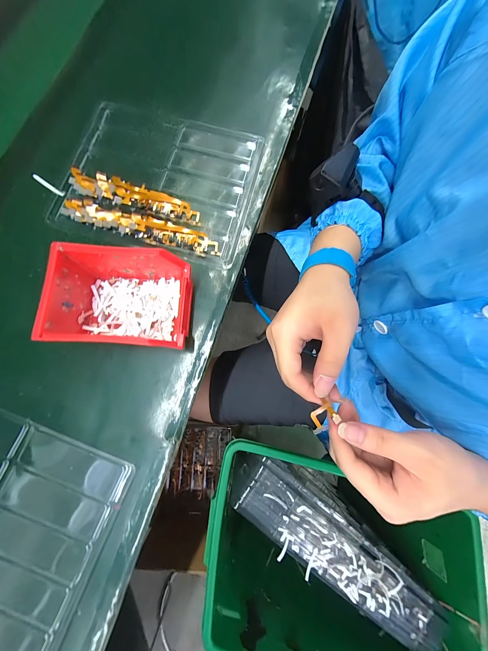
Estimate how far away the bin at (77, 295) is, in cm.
27.8
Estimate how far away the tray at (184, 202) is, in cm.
34.7
